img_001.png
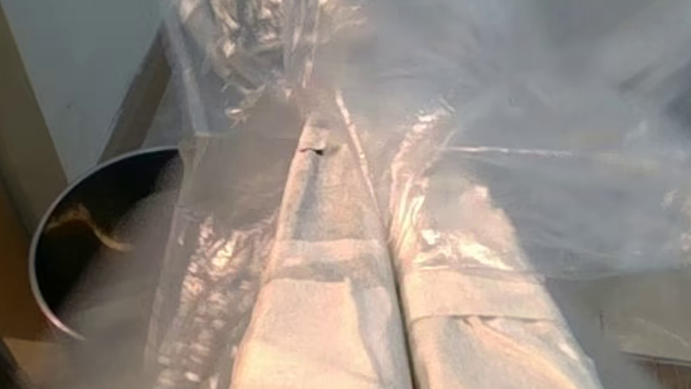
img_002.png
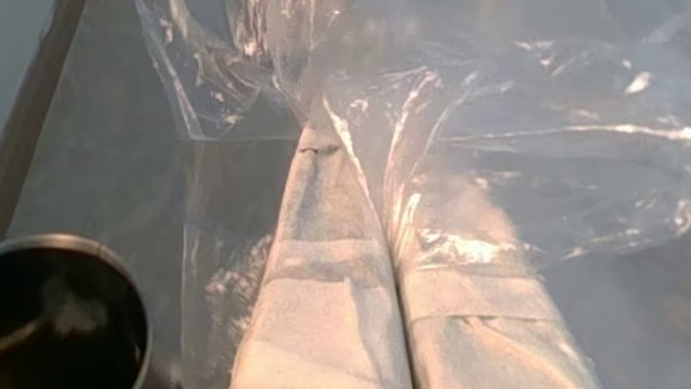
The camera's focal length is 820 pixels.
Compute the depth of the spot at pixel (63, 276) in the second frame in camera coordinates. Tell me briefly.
About 639 mm.
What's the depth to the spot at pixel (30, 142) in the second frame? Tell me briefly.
Estimated at 1081 mm.
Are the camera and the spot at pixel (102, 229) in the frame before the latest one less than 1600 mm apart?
yes
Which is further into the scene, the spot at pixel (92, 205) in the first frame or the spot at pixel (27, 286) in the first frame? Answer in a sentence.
My answer is the spot at pixel (27, 286) in the first frame.
